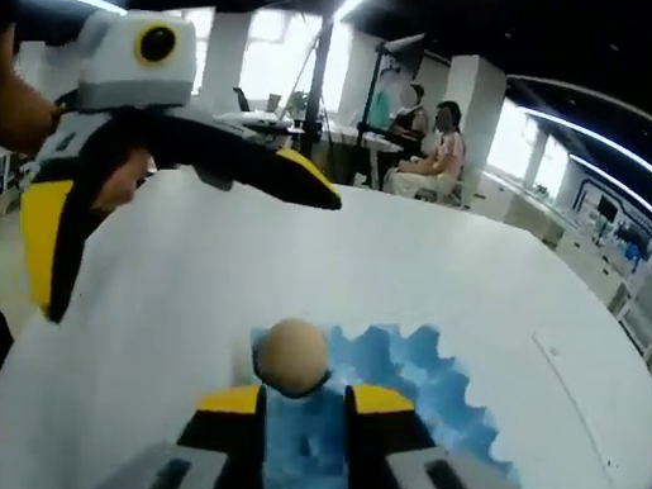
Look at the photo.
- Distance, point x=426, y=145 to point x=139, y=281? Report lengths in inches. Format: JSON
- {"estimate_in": 103.0}
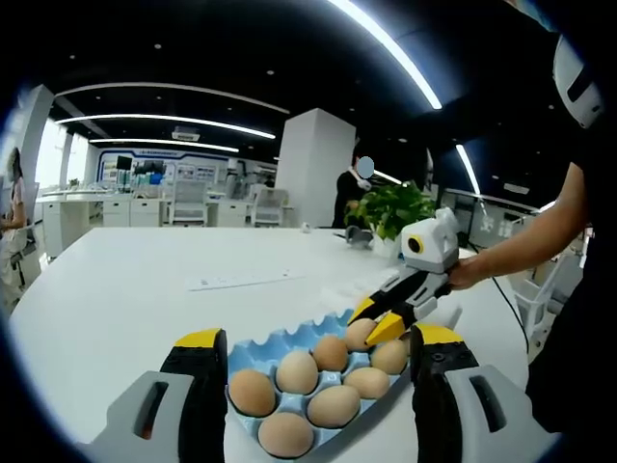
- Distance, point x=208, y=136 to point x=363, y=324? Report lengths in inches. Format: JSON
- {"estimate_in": 265.9}
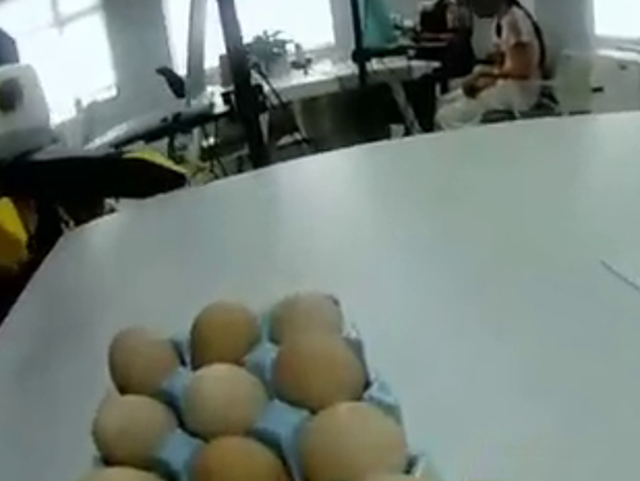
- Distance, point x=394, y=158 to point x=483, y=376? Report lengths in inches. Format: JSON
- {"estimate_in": 16.2}
